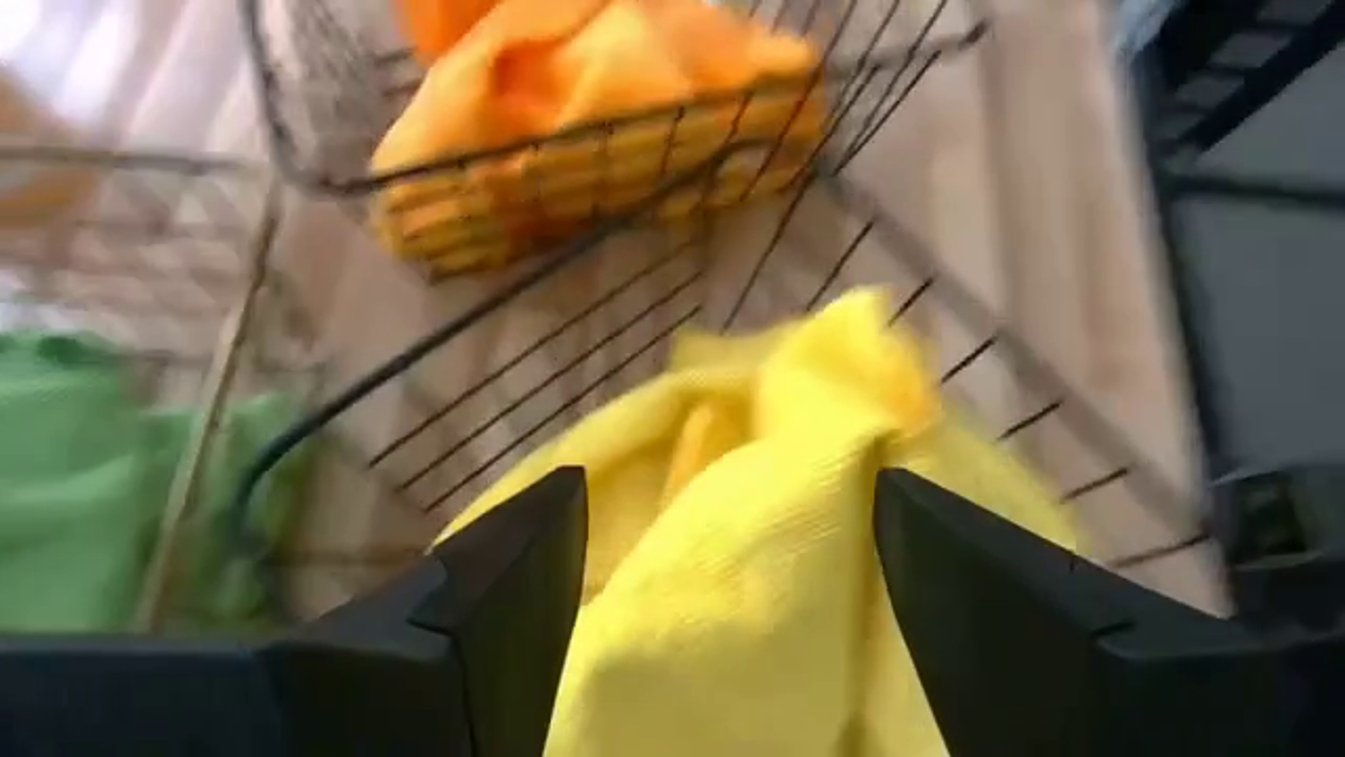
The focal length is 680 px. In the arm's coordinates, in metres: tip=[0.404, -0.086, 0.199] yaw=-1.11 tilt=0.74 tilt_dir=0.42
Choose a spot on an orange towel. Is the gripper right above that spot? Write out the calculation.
Orange towel: at (557, 64)
Going straight down, the gripper lands at: (706, 564)
Gap right in the picture ≈ -0.059 m
Gap up in the picture ≈ 0.216 m
Picture right, in the arm's axes = (cos(yaw), sin(yaw)) = (cos(-1.11), sin(-1.11)) = (0.445, -0.896)
Picture up, in the arm's axes = (-sin(yaw), cos(yaw)) = (0.896, 0.445)
Move = gap right × picture right + gap up × picture up = -0.059 × (0.445, -0.896) + 0.216 × (0.896, 0.445) = (0.167, 0.149) m
Goal = tip + move = (0.404, -0.086) + (0.167, 0.149) = (0.571, 0.063) m
Length of the move = √(0.167² + 0.149²) = 0.224 m
Lined up (within 0.02 m)? 0.224 ≥ 0.02, so no
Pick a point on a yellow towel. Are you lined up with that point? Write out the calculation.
Yellow towel: at (740, 659)
Going straight down, the gripper lands at: (706, 564)
Gap right in the picture ≈ 0.010 m
Gap up in the picture ≈ -0.023 m
Picture right, in the arm's axes = (cos(yaw), sin(yaw)) = (cos(-1.11), sin(-1.11)) = (0.445, -0.896)
Picture up, in the arm's axes = (-sin(yaw), cos(yaw)) = (0.896, 0.445)
Move = gap right × picture right + gap up × picture up = 0.010 × (0.445, -0.896) + (-0.023) × (0.896, 0.445) = (-0.016, -0.019) m
Goal = tip + move = (0.404, -0.086) + (-0.016, -0.019) = (0.388, -0.105) m
Length of the move = √((-0.016)² + (-0.019)²) = 0.025 m
Lined up (within 0.02 m)? 0.025 ≥ 0.02, so no
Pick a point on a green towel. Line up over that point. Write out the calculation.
Green towel: at (91, 448)
Going straight down, the gripper lands at: (706, 564)
Gap right in the picture ≈ -0.198 m
Gap up in the picture ≈ 0.039 m
Picture right, in the arm's axes = (cos(yaw), sin(yaw)) = (cos(-1.11), sin(-1.11)) = (0.445, -0.896)
Picture up, in the arm's axes = (-sin(yaw), cos(yaw)) = (0.896, 0.445)
Move = gap right × picture right + gap up × picture up = -0.198 × (0.445, -0.896) + 0.039 × (0.896, 0.445) = (-0.053, 0.195) m
Goal = tip + move = (0.404, -0.086) + (-0.053, 0.195) = (0.351, 0.109) m
Length of the move = √((-0.053)² + 0.195²) = 0.202 m
Lined up already (within 0.02 m)? 0.202 ≥ 0.02, so no
